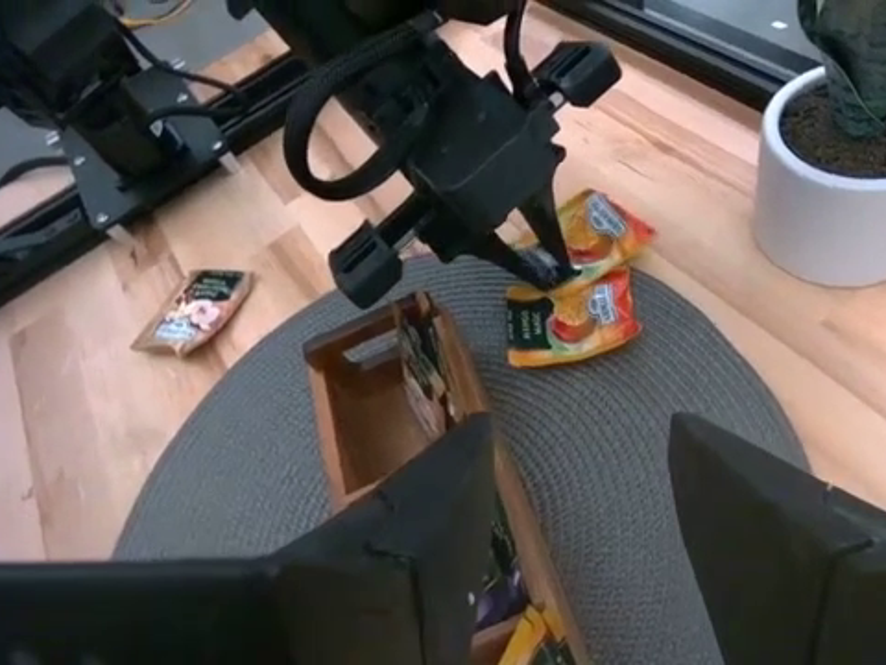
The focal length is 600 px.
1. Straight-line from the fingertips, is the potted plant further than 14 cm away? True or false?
True
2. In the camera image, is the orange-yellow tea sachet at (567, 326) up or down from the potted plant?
Down
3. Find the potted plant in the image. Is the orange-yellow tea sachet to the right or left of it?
Left
